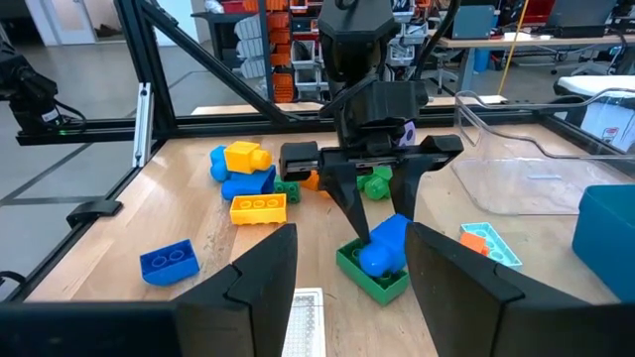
<question>Sweeping your eyes across this photo in one direction, from which side, left or right, should you start so that the green brick at column 292, row 192 is seen before the blue brick at column 171, row 263?</question>
<answer>right</answer>
<question>Putting the blue brick at column 171, row 263 and the green brick at column 292, row 192 in a lunchbox without changing their sideways order in the image, on which side does the blue brick at column 171, row 263 end up: right or left?</question>
<answer>left</answer>
